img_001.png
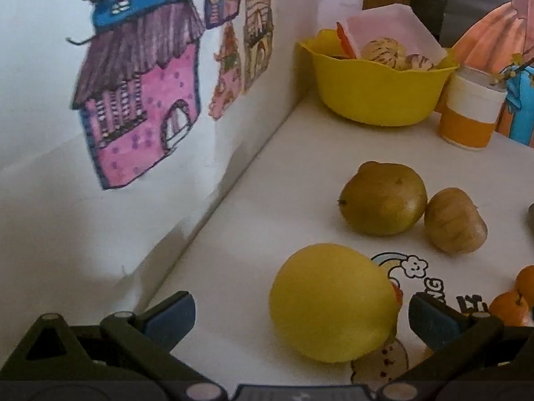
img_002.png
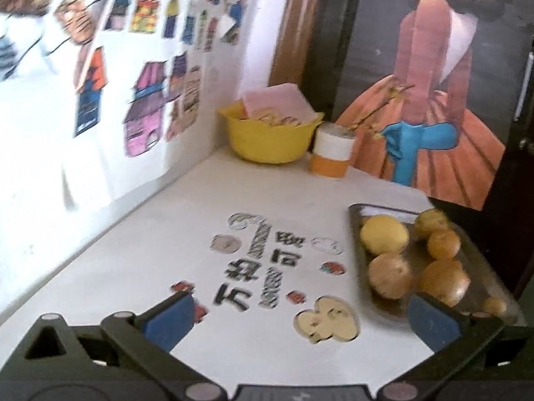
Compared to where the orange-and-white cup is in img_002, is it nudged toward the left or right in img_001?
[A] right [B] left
[A] right
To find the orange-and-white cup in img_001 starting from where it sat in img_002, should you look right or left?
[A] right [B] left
[A] right
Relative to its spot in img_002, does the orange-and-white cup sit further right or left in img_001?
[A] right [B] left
[A] right
